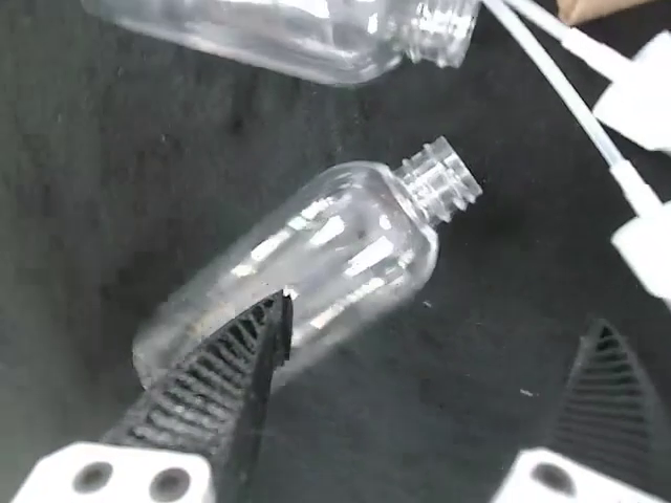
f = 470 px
At what distance from the camera does the spot at pixel (230, 82) appear, in centimeters?
About 16.3 cm from the camera.
Could you work out the distance between the spot at pixel (631, 422) and the spot at pixel (450, 367), in centimeters?
Somewhere around 7.1 cm.
What distance separates the spot at pixel (631, 422) from the camera, in centimeters?
The spot at pixel (631, 422) sits about 8.5 cm away.
Tell me if the spot at pixel (43, 59) is nearer to the camera than 40 cm. True or false?
True
